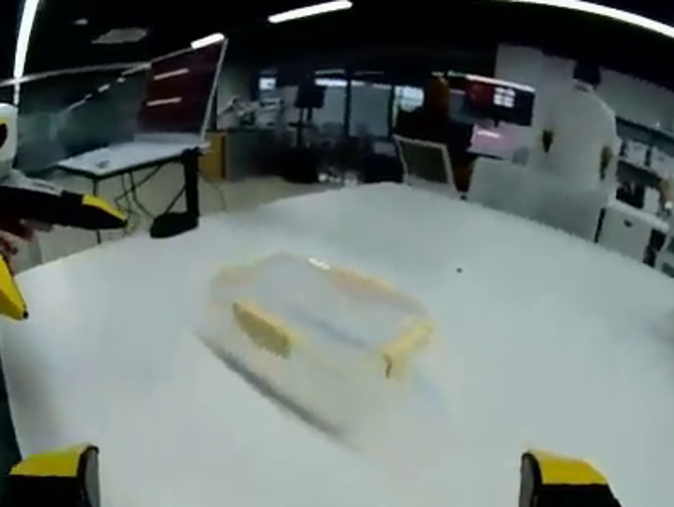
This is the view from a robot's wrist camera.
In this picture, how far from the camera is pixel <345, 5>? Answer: Approx. 396.6 cm
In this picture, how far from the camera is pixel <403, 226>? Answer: Approx. 75.2 cm
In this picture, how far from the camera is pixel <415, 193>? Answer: Approx. 113.2 cm
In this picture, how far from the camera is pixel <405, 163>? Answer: Approx. 239.6 cm
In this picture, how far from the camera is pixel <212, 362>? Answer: Approx. 29.9 cm
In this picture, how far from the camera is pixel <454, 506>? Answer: Approx. 18.1 cm
